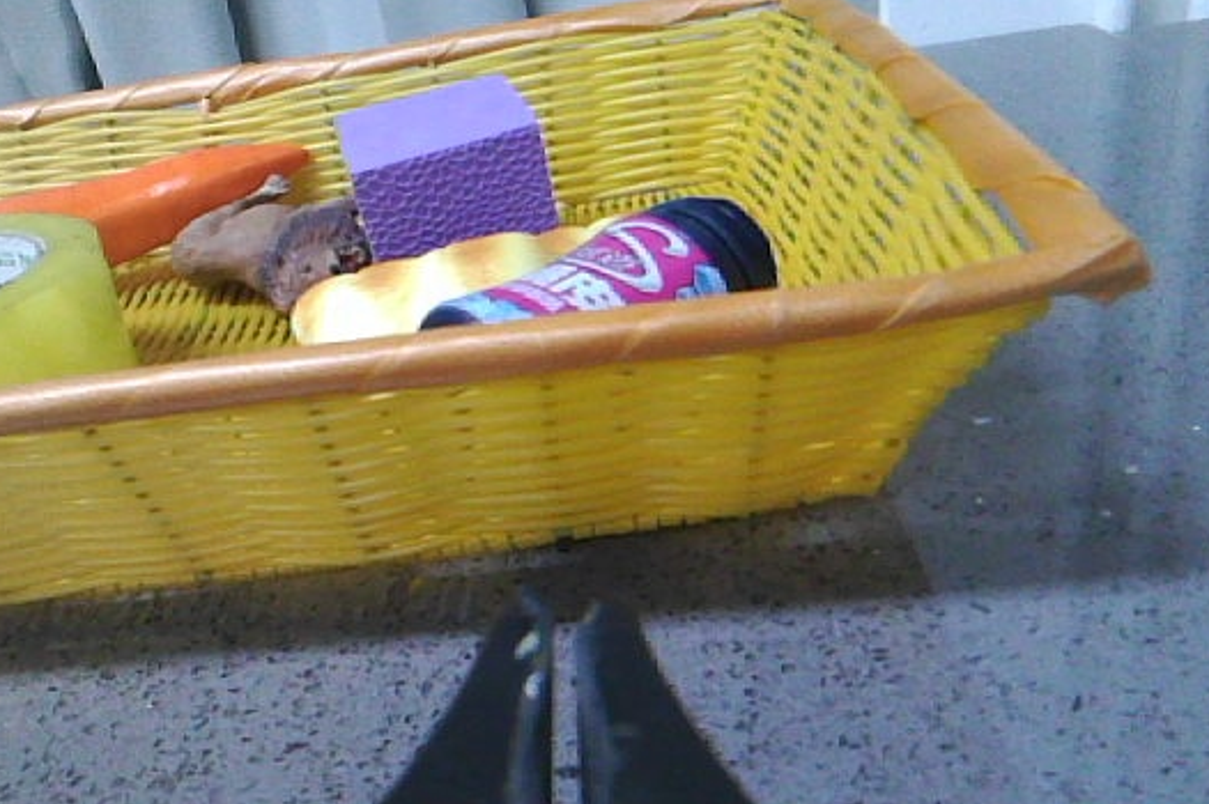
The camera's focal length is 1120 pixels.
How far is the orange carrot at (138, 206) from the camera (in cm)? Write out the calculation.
True size ≈ 3.0 cm
Edge pixels: (130, 170), (149, 248)
Size in the image = √((149 - 130)² + (248 - 170)²) = 80 px
Distance from the camera = focal length × true size / size in the image = 1120 × 3.0 / 80 = 42.0 cm
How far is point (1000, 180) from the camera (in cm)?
21.6
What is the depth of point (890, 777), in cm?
19.1
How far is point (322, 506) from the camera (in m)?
0.226
